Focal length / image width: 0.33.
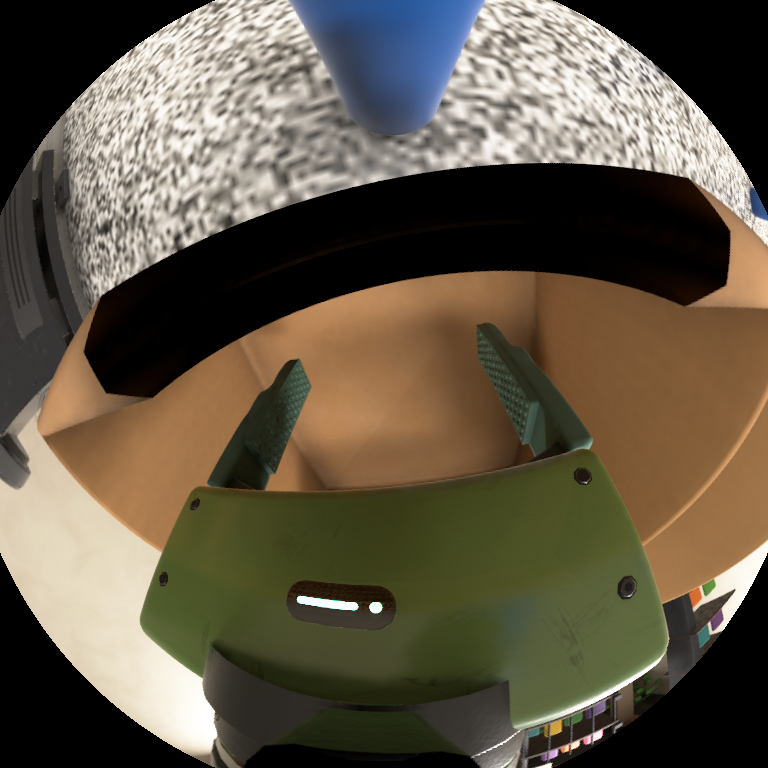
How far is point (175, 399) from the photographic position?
119 mm

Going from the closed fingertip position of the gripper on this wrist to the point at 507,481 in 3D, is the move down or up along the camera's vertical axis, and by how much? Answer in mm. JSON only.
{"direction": "down", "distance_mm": 34}

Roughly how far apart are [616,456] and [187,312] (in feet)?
0.933

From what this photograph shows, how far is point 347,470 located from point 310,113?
35.1 cm

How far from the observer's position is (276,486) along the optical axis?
0.208 metres

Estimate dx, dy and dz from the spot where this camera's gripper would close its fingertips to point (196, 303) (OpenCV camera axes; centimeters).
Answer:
(-14.5, -4.6, 0.3)

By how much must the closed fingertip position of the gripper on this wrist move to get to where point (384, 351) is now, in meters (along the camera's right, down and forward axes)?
(-0.002, -0.010, 0.053)

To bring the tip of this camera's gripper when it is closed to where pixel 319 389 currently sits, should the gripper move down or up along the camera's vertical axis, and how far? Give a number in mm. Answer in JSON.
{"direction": "down", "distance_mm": 20}

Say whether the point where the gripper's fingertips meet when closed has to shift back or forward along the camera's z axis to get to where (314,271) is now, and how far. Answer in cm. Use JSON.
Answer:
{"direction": "back", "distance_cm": 9.9}

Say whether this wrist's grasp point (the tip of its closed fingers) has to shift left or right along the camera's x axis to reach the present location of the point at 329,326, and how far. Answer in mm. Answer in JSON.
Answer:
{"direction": "left", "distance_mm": 44}

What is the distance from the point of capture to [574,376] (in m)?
0.129

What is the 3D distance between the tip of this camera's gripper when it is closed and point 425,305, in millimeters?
58

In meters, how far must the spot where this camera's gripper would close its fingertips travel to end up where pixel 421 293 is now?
0.060

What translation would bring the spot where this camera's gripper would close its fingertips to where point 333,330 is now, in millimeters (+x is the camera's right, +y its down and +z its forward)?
(-41, -26, 44)

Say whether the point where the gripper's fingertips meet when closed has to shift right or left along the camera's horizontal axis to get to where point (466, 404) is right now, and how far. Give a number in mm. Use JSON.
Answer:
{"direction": "right", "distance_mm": 74}

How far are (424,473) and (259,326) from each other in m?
0.298

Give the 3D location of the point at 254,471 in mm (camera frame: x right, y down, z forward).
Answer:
(-55, 37, 93)

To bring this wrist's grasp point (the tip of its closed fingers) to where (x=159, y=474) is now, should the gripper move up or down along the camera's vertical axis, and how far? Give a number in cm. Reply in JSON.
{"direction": "down", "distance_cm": 6.6}

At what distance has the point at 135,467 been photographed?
0.265 feet

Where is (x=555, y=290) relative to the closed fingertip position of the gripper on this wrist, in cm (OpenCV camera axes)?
(10.9, -4.5, -1.5)
